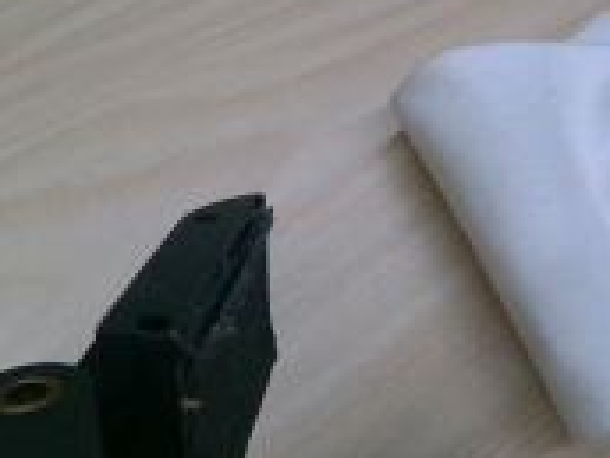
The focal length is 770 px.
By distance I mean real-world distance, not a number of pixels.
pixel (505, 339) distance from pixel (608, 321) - 2.2 centimeters
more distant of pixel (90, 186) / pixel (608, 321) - pixel (90, 186)
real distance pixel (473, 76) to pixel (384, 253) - 4.1 centimeters
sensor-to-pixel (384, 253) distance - 15.9 centimeters
